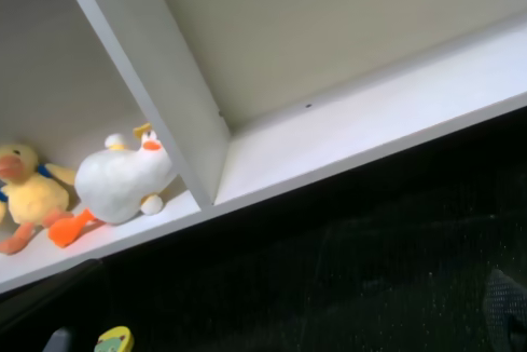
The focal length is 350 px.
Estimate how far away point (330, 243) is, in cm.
35.4
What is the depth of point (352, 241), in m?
0.345
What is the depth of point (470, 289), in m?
0.256
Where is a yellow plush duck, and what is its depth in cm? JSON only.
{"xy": [33, 195], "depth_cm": 42.9}
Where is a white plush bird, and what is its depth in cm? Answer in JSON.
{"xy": [124, 175], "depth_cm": 33.9}
